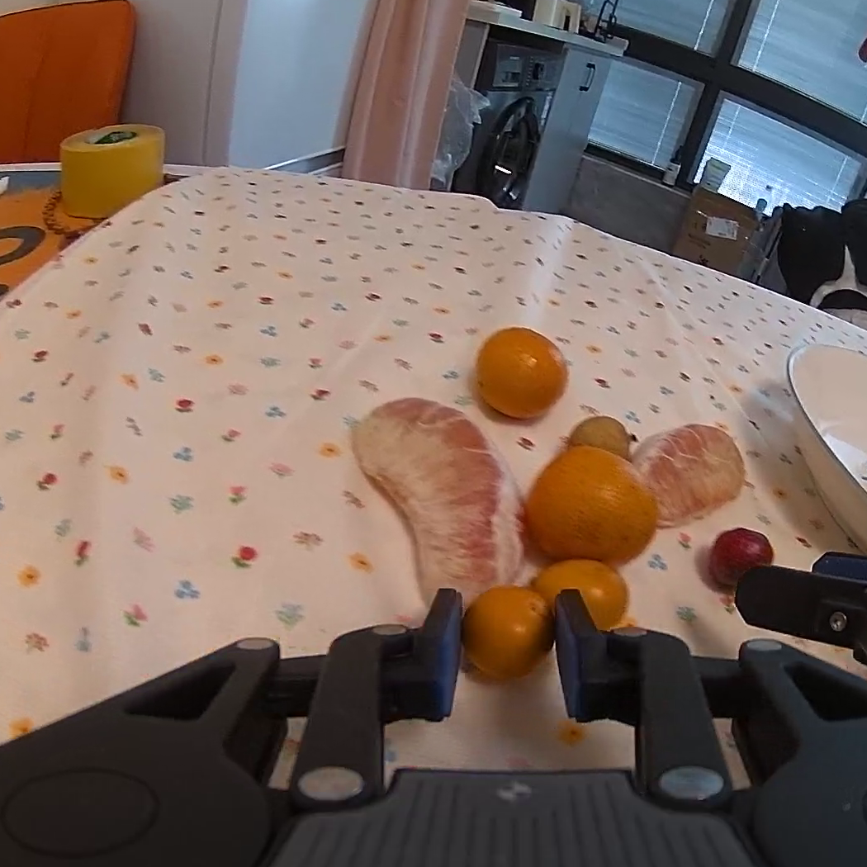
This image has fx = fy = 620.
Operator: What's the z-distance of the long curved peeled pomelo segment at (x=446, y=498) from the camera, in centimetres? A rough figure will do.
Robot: Approximately 19 centimetres.
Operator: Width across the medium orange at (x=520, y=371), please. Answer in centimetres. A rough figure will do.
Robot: About 4 centimetres across.
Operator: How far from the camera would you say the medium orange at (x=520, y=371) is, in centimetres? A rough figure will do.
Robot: I'd estimate 24 centimetres.
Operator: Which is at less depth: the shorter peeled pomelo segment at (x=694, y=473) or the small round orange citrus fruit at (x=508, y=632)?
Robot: The nearer one is the small round orange citrus fruit.
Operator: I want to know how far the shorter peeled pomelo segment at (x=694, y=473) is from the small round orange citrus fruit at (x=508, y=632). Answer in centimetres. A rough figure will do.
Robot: It's about 13 centimetres.
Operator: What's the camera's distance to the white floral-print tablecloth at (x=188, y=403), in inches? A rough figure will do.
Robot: I'd estimate 8 inches.
